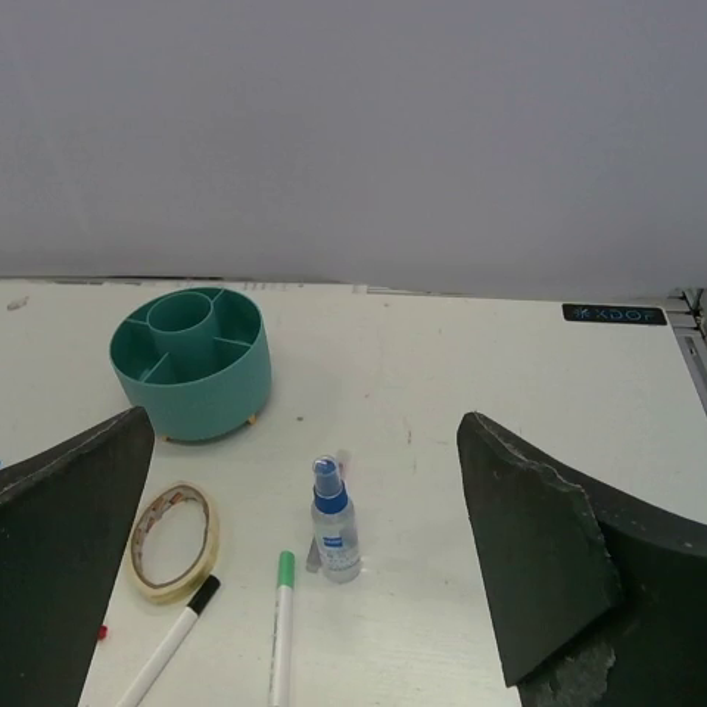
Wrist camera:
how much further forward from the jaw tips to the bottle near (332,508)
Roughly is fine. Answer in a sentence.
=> The axial distance from the jaws to the bottle near (332,508) is 0.09 m.
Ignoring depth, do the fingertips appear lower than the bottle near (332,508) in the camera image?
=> No.
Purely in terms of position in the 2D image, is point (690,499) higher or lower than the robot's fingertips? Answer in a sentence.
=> Point (690,499) is lower in the 2D image.
